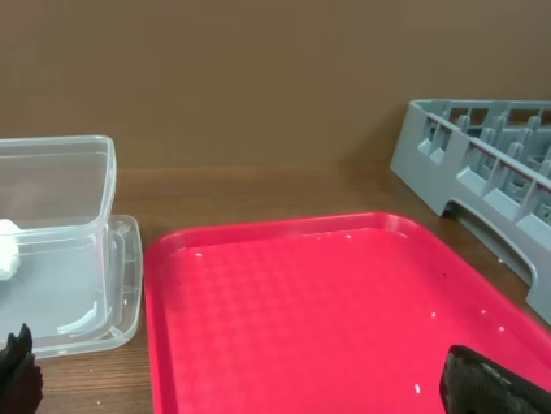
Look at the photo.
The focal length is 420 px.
### How much distance separates the camera from the spot at pixel (55, 309)?
Roughly 29.7 cm from the viewpoint.

### At what distance from the camera does the spot at pixel (7, 384) appear?
The spot at pixel (7, 384) sits about 7.8 cm away.

### Say whether the spot at pixel (90, 16) sits closer to the lens than the spot at pixel (24, 156) does.
Nope

### Judging by depth only, is the spot at pixel (43, 134) nearer to the viewer than the spot at pixel (226, 358)?
Nope

### Taking depth into account, what's the distance between the spot at pixel (226, 358) and the spot at pixel (7, 384)?
About 24.1 cm, straight-line.

### Say whether the spot at pixel (26, 261) is located less than 42 cm from the camera that shot this.
Yep

### how far apart the spot at pixel (55, 309) and the spot at pixel (26, 261)
5.4 cm or so.

